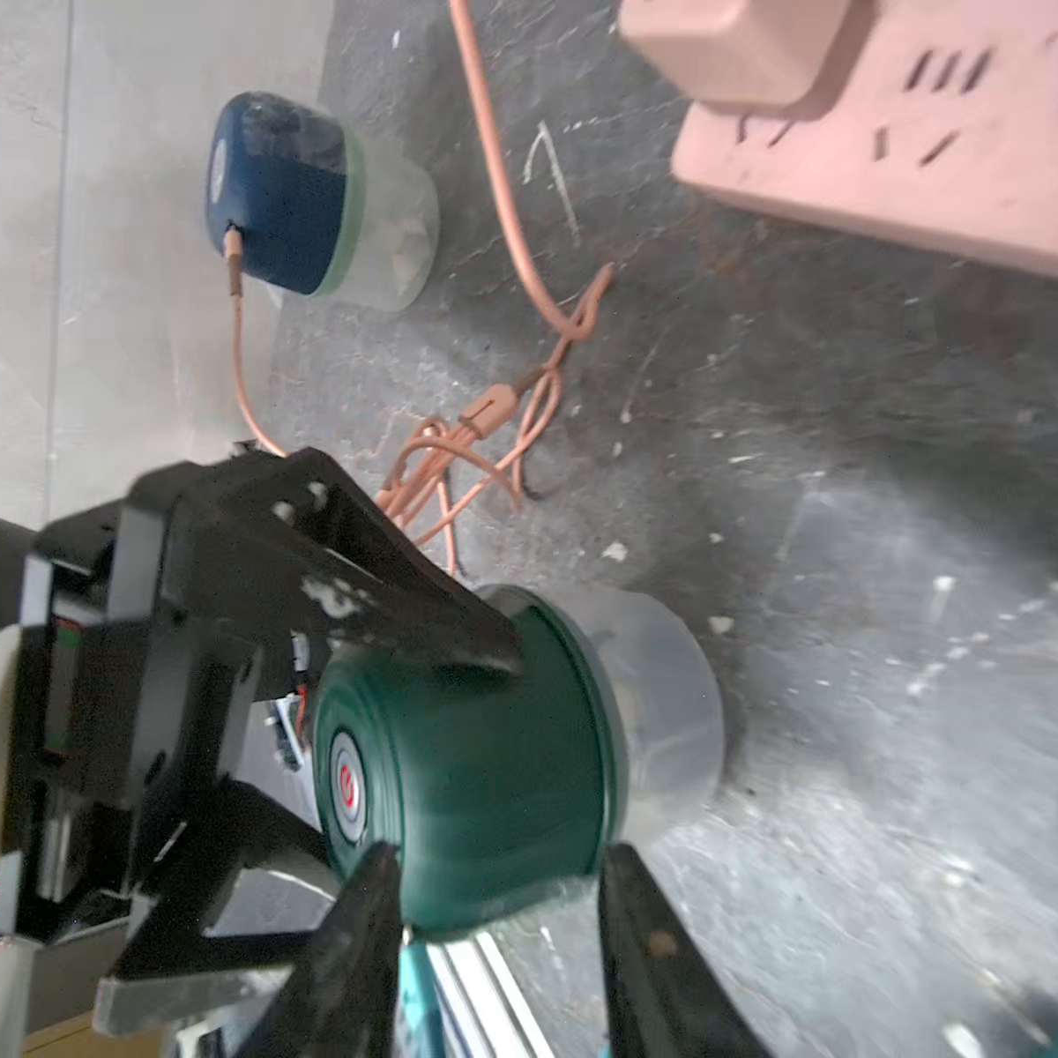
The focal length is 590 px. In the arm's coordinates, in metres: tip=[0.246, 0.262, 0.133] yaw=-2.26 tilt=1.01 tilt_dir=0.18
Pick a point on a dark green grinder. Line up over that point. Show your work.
Dark green grinder: pixel (478, 759)
Where the gripper would land: (510, 868)
Gap right in the image ≈ -0.037 m
Gap up in the image ≈ 0.006 m
Image right, in the arm's axes = (cos(yaw), sin(yaw)) = (cos(-2.26), sin(-2.26)) = (-0.636, -0.772)
Image up, in the arm's axes = (-sin(yaw), cos(yaw)) = (0.772, -0.636)
Move = gap right * image right + gap up * image up = -0.037 * (-0.636, -0.772) + 0.006 * (0.772, -0.636) = (0.028, 0.025) m
New position = tip + move = (0.246, 0.262) + (0.028, 0.025) = (0.274, 0.287) m
Length of the move = sqrt(0.028^2 + 0.025^2) = 0.038 m
Already lined up (within 0.02 m)? 0.038 >= 0.02, so no
